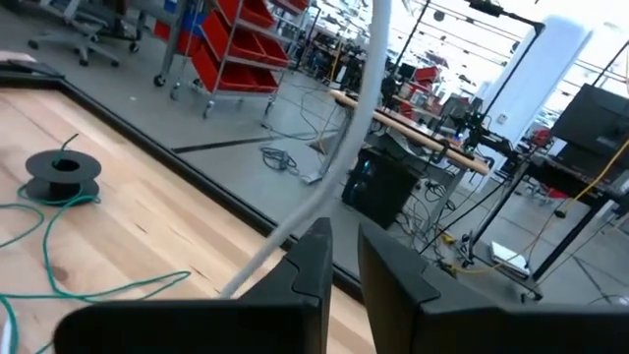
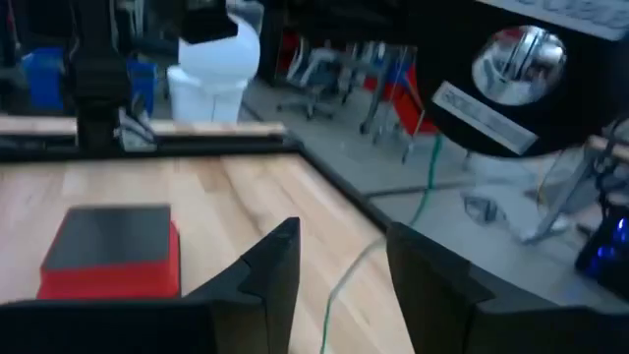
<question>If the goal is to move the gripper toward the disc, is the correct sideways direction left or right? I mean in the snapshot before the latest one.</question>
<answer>left</answer>
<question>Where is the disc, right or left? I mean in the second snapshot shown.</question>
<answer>right</answer>
